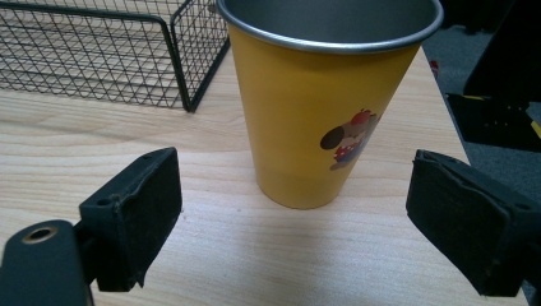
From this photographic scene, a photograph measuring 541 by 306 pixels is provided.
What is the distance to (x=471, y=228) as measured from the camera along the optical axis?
6.8 cm

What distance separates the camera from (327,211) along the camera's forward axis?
0.173 m

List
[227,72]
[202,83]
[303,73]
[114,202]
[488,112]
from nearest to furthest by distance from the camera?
[114,202] < [303,73] < [202,83] < [227,72] < [488,112]

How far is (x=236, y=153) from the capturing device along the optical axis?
0.203 meters

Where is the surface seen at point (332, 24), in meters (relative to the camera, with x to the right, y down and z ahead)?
(0.034, -0.070, 0.151)

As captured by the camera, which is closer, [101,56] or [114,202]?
[114,202]

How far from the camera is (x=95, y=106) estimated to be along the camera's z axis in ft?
0.778

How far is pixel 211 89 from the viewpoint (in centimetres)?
25.4

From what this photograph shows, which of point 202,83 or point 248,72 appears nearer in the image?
point 248,72

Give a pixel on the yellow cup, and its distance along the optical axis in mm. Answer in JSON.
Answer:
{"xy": [319, 109], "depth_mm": 103}

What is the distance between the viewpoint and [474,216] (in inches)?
2.64

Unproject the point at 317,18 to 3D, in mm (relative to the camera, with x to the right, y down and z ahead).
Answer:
(26, -73, 150)

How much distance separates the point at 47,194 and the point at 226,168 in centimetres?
11.5

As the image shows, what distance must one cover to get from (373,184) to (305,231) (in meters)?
0.060

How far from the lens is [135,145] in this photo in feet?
0.679

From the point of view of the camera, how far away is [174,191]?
87 millimetres

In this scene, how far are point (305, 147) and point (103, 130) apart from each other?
174 millimetres
